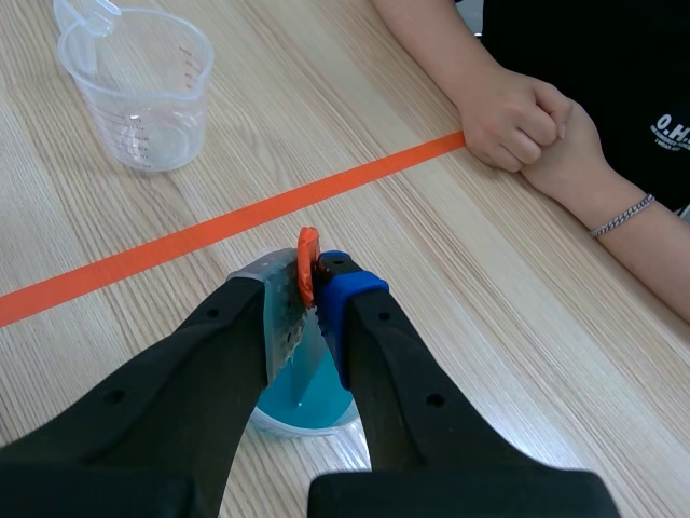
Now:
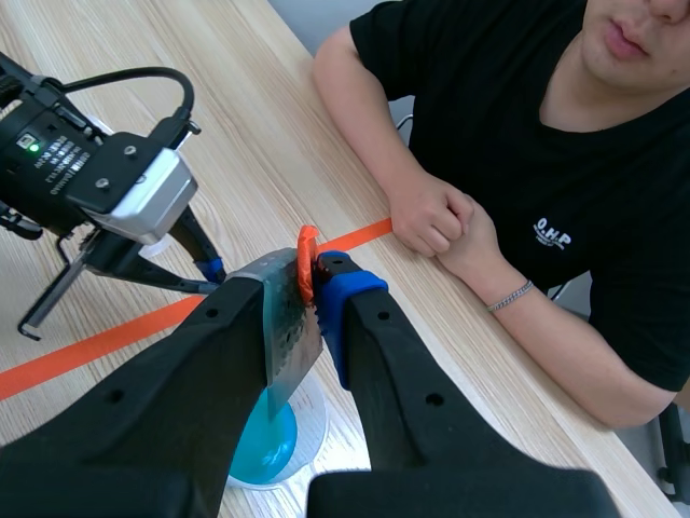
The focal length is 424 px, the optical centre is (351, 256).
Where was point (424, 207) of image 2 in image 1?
[507, 105]
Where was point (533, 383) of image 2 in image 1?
[657, 324]
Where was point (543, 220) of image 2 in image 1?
[666, 117]
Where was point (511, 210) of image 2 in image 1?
[618, 111]
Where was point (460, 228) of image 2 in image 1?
[555, 130]
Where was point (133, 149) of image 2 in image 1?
out of view
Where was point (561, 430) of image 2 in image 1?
out of view
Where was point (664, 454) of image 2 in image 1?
out of view
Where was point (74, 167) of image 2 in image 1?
out of view
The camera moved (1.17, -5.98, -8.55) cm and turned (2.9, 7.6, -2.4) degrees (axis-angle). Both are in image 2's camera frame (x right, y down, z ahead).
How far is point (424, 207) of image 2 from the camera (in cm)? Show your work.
Same point in image 1: (507, 105)
Lens distortion: small
With the camera's turn undone = (507, 105) rotated by (-2.9, -7.6, 2.4) degrees = (449, 139)
Shift in y = 139 - 207 = -68 px
Pixels from centre = 139 - 256 = -117 px
Depth = (focal length · move down - pixels from centre · move ahead) / shift = (424 · (-5.98) - (-117) · (-8.55)) / (-68) = (-2535.52 - 1000.35) / (-68) = -3535.87 / (-68) = 52.0 cm
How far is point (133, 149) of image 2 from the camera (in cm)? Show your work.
Same point in image 1: out of view, so can't triangulate
Estimated depth ≈ 19.9 cm
